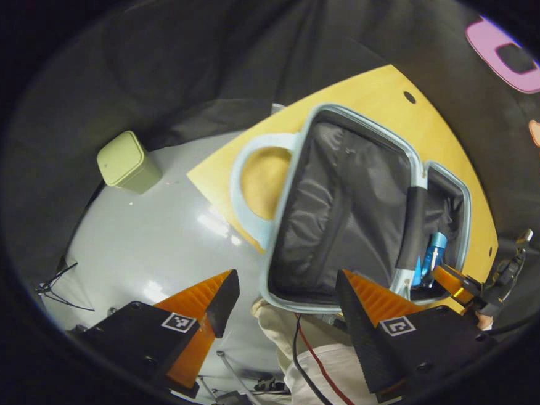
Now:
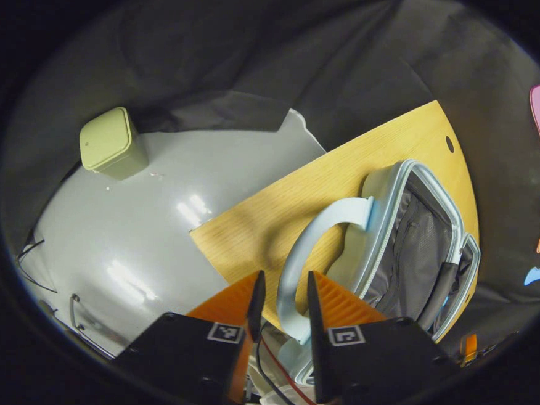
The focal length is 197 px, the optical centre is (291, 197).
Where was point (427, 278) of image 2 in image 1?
[393, 203]
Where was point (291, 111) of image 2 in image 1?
[274, 105]
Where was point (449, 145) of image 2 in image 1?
[408, 98]
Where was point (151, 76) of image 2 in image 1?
[148, 100]
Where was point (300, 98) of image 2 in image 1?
[279, 93]
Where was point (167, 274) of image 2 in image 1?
[196, 267]
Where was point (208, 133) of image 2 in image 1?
[208, 139]
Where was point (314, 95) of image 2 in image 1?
[291, 87]
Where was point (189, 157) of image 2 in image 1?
[197, 162]
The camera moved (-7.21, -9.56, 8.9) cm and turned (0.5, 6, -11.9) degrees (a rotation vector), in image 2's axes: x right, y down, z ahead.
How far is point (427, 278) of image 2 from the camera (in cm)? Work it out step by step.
In image 1: (393, 203)
Lens distortion: too large to triangulate
Estimated depth ≈ 21.4 cm
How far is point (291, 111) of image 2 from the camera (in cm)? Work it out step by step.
In image 1: (274, 105)
Lens distortion: too large to triangulate
Estimated depth ≈ 102.7 cm
